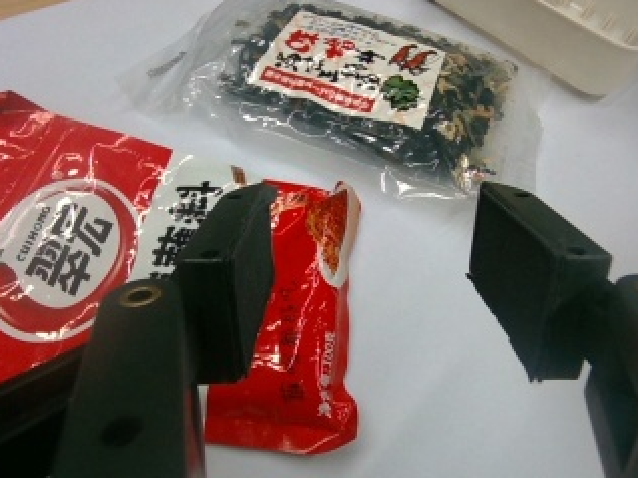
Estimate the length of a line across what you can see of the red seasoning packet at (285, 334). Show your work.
True size ≈ 13.5 cm
Edge pixels: (279, 450), (293, 185)
Size in pixels = √((293 − 279)² + (450 − 185)²) = 265 px
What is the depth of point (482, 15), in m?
0.383
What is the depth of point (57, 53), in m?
0.304
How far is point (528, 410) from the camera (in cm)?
21.0
